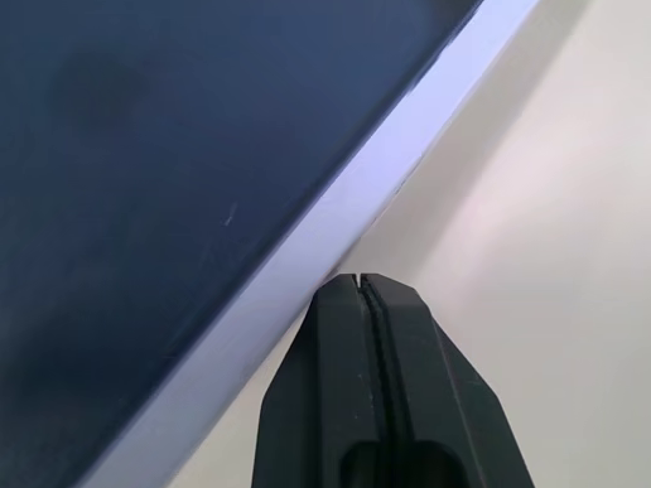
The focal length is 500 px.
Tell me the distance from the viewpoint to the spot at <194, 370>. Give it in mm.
76 mm
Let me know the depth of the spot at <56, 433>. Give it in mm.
76 mm
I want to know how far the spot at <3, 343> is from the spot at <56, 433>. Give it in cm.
1.7 cm
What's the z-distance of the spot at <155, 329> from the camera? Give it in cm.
8.3 cm
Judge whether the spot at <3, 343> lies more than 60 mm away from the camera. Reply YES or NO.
YES
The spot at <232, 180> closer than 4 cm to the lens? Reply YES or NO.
NO
